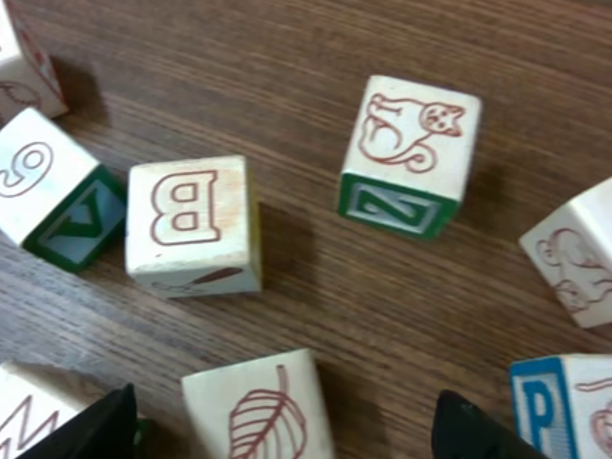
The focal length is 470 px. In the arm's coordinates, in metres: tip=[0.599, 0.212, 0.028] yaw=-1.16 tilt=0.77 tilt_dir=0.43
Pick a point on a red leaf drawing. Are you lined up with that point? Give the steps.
Red leaf drawing: at (252, 415)
Where the gripper would land if lowered straight down: (282, 413)
Error right in the picture ≈ -0.007 m
Error up in the picture ≈ 0.000 m
Picture right, in the arm's axes = (cos(yaw), sin(yaw)) = (cos(-1.16), sin(-1.16)) = (0.399, -0.917)
Picture up, in the arm's axes = (-sin(yaw), cos(yaw)) = (0.917, 0.399)
Move = error right × picture right + error up × picture up = -0.007 × (0.399, -0.917) + 0.000 × (0.917, 0.399) = (-0.003, 0.006) m
New position = tip + move = (0.599, 0.212) + (-0.003, 0.006) = (0.596, 0.218) m
Distance to move = √((-0.003)² + 0.006²) = 0.007 m
Lined up (within 0.02 m)? 0.007 < 0.02, so yes
